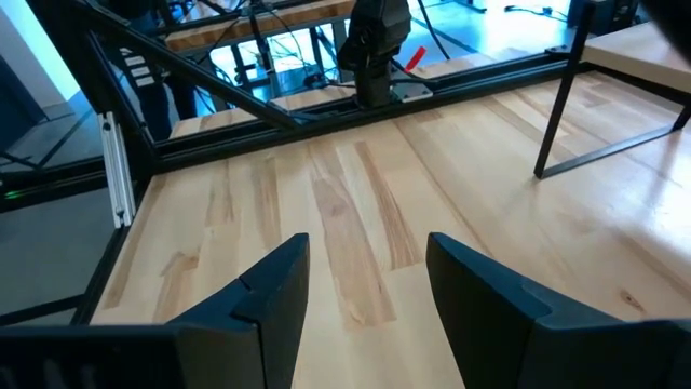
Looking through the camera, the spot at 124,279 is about 35.8 centimeters away.
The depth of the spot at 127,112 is 45.8 centimeters.
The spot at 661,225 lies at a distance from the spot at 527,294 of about 34.2 centimeters.
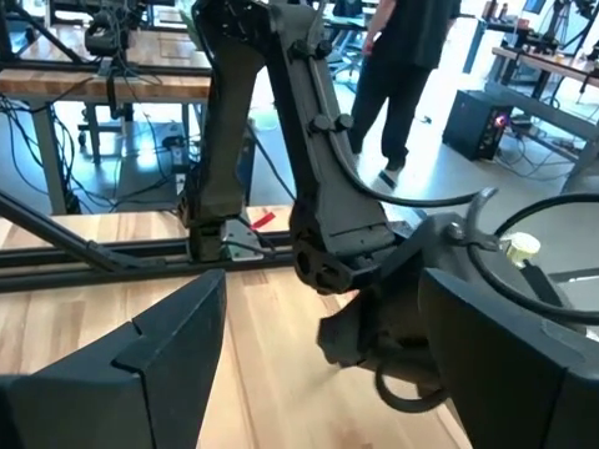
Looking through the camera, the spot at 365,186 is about 31.0 centimeters away.
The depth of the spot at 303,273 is 30.4 centimeters.
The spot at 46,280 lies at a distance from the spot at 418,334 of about 51.7 centimeters.
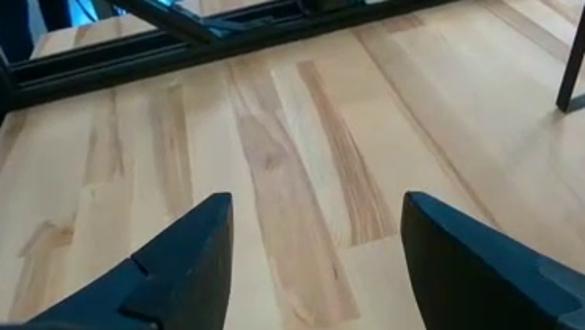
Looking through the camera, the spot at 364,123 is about 41.0 centimeters away.
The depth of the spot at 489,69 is 43.8 centimeters.
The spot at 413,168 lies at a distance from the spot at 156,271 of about 31.2 centimeters.
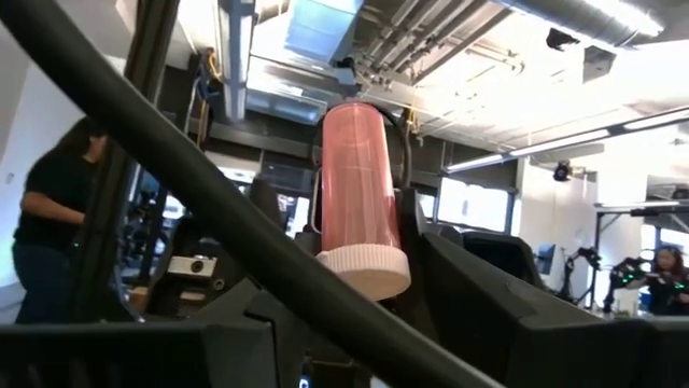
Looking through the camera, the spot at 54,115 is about 352.3 centimeters away.
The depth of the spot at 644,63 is 309.6 centimeters.
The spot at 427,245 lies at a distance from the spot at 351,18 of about 334.0 centimeters.
